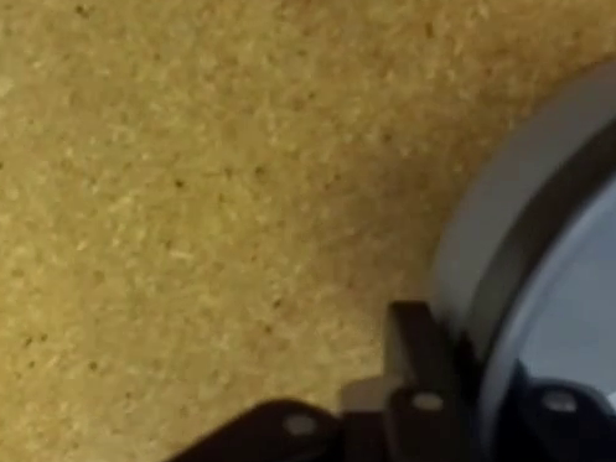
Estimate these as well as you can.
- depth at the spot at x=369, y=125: 20 cm
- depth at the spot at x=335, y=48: 19 cm
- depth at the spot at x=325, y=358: 21 cm
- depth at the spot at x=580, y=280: 18 cm
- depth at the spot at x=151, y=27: 19 cm
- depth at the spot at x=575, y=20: 19 cm
